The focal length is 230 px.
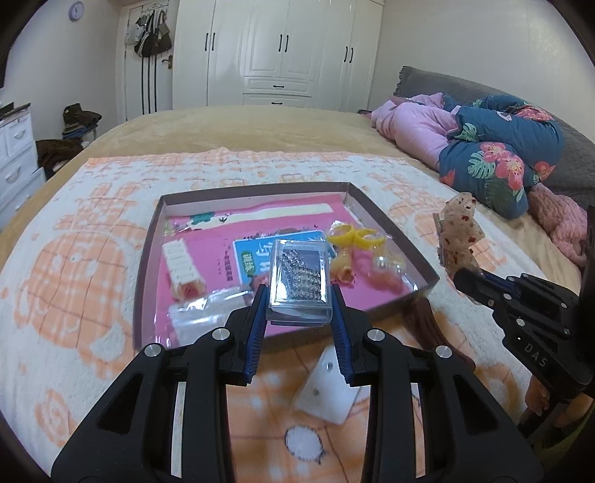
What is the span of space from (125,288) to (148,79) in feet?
10.473

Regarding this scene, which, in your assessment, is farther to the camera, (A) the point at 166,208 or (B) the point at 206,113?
(B) the point at 206,113

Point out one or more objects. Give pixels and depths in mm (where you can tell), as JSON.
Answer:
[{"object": "tray", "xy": [394, 230], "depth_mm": 288}, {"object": "clear box", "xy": [299, 284]}]

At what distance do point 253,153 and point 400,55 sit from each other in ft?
8.286

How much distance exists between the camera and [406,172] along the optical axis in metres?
0.583

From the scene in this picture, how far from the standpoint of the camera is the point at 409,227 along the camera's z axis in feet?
1.153

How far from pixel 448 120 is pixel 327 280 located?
89.1 cm

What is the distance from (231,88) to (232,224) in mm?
2428

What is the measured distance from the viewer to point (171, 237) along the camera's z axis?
266mm

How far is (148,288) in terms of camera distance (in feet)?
0.601

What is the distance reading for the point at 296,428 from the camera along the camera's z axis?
0.123 m

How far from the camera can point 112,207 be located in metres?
0.294

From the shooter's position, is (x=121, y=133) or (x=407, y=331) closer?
(x=407, y=331)

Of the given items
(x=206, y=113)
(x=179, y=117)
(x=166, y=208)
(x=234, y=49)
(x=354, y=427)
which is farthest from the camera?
(x=234, y=49)

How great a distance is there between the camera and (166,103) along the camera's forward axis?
2.204m

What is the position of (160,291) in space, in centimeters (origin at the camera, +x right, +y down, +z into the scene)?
(-14.2, 5.7, 20.3)

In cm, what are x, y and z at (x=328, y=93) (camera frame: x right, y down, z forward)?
(37.9, -171.1, 233.2)

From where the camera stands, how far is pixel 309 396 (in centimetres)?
13.8
